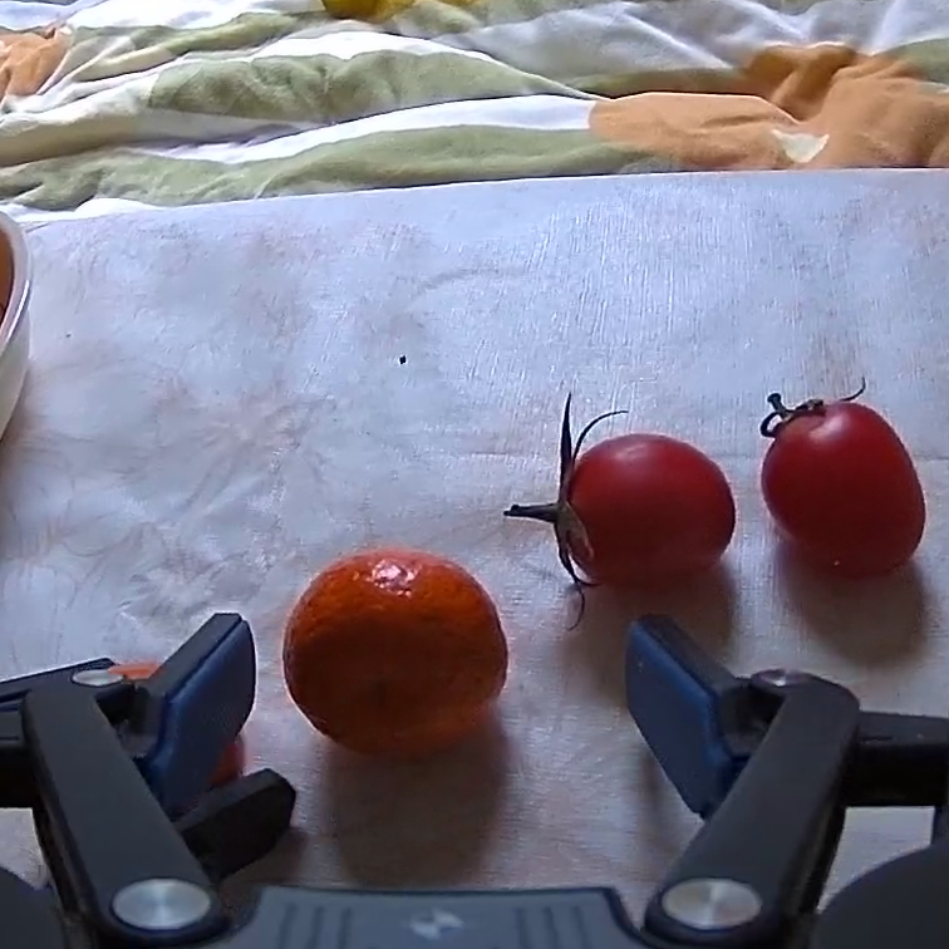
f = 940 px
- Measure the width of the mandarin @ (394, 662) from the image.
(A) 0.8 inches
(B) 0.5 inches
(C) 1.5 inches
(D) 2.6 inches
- (C) 1.5 inches
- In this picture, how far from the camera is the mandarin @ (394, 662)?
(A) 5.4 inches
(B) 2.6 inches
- (A) 5.4 inches
